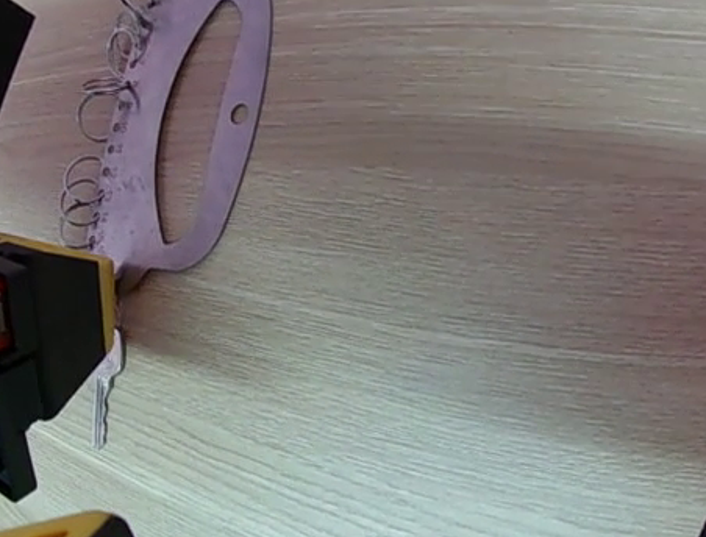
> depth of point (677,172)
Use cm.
16.3
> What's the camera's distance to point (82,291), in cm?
20.9
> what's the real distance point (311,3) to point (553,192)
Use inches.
4.7
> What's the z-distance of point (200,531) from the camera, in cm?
22.3
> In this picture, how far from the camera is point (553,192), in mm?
179
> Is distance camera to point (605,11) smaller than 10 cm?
No.
